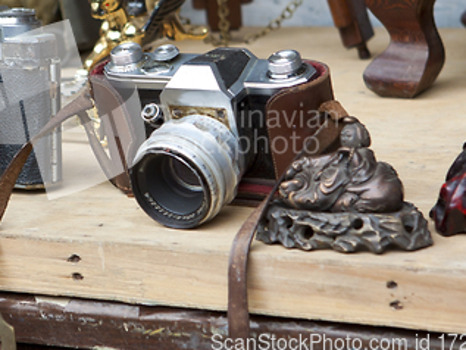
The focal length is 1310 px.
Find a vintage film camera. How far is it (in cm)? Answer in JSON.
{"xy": [206, 122], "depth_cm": 76.8}
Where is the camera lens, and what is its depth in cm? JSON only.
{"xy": [187, 171], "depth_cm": 78.4}
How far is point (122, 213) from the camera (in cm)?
82.5
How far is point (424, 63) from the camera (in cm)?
103.5
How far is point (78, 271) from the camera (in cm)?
78.8
